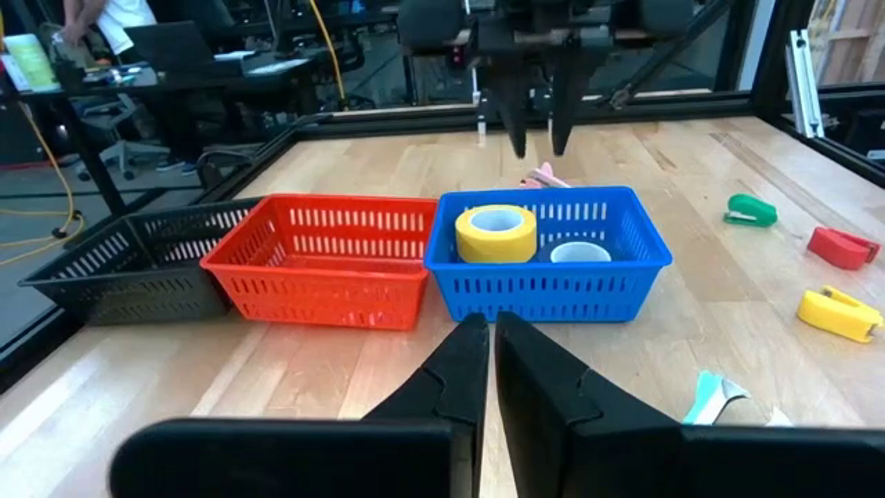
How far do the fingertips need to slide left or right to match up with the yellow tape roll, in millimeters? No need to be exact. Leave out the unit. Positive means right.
26
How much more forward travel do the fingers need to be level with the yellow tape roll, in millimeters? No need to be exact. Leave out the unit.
215
